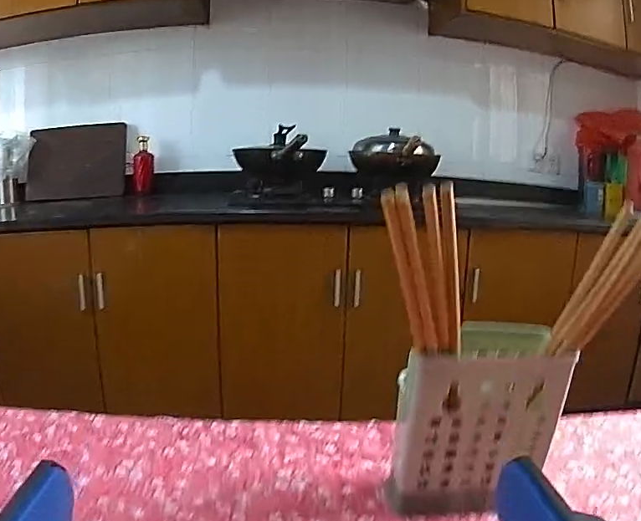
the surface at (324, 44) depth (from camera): 194.7 centimeters.
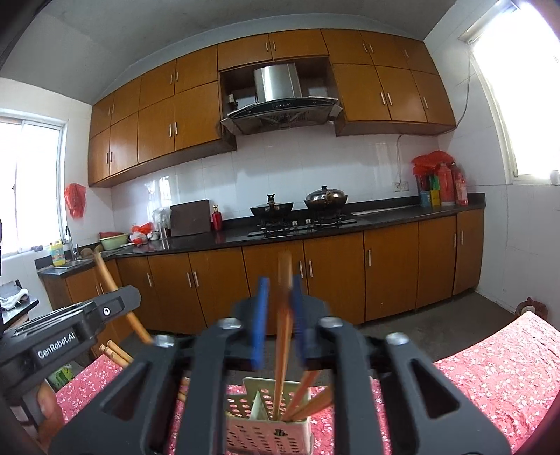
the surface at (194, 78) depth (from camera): 139.4 centimeters.
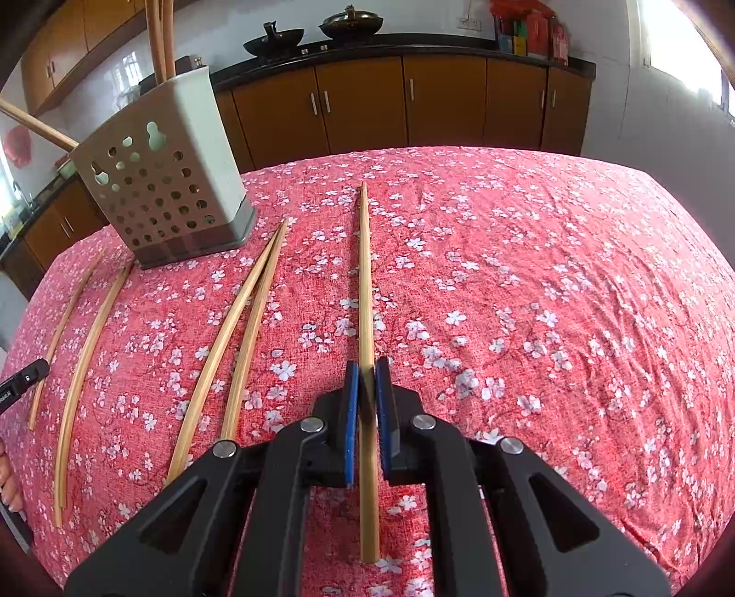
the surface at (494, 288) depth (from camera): 15.7 centimeters.
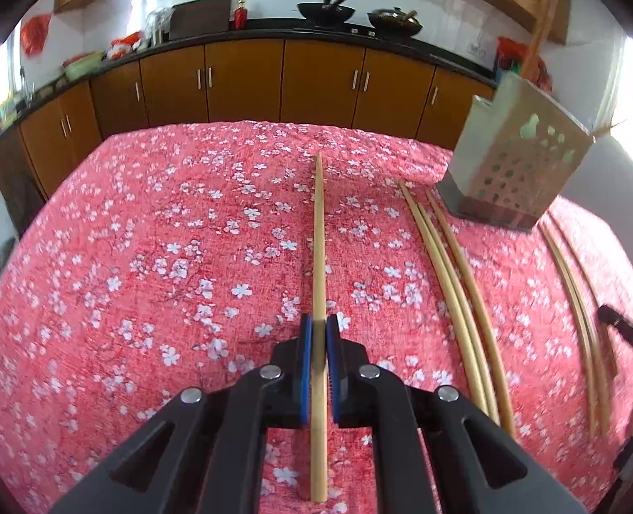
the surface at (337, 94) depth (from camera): 108.3 centimeters.
